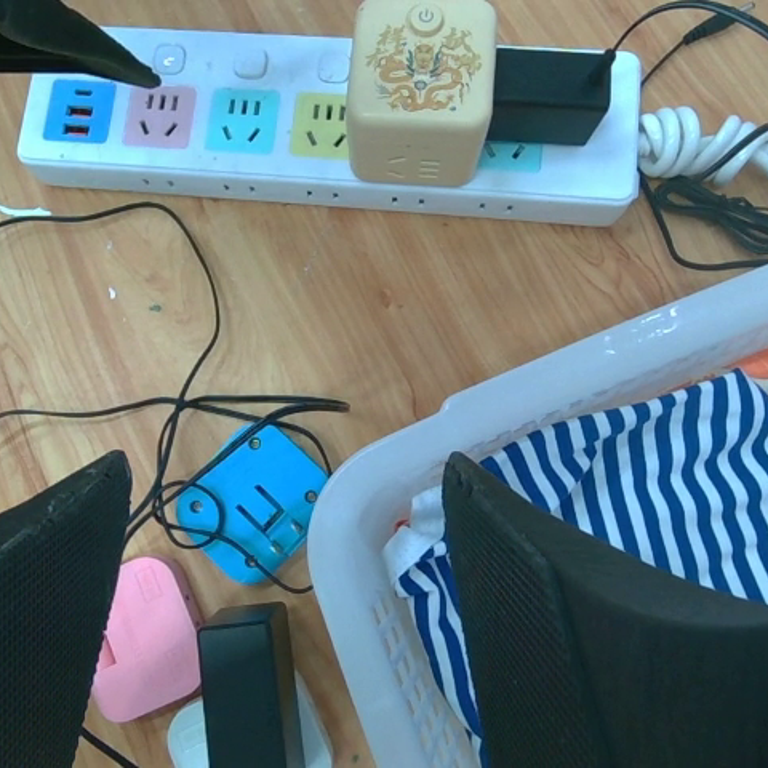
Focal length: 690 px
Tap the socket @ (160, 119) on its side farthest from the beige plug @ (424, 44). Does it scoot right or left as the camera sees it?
right

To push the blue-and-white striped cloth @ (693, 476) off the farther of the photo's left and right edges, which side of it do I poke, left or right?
right

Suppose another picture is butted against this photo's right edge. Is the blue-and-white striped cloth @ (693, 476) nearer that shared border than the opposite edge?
yes

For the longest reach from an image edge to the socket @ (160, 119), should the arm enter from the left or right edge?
right

